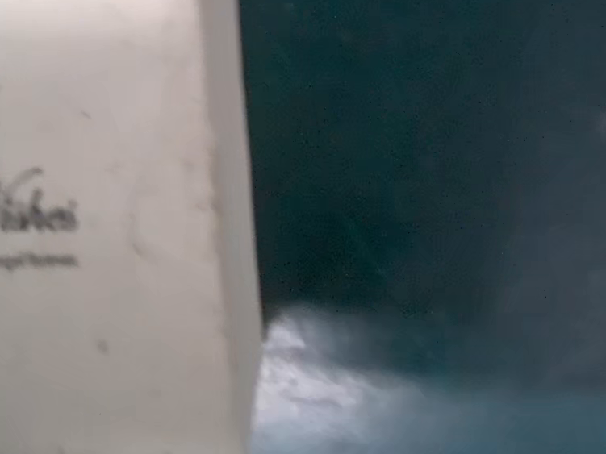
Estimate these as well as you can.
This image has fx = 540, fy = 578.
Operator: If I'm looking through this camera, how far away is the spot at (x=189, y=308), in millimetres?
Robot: 75 mm.
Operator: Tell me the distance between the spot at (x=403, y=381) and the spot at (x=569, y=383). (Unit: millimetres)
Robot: 36 mm.
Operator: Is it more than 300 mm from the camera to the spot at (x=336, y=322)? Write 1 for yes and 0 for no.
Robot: 0
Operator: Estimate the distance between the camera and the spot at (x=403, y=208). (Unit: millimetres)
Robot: 117 mm.
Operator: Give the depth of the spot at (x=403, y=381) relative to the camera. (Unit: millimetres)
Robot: 127 mm.
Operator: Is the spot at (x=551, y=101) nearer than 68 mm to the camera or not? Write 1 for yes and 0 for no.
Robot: 0
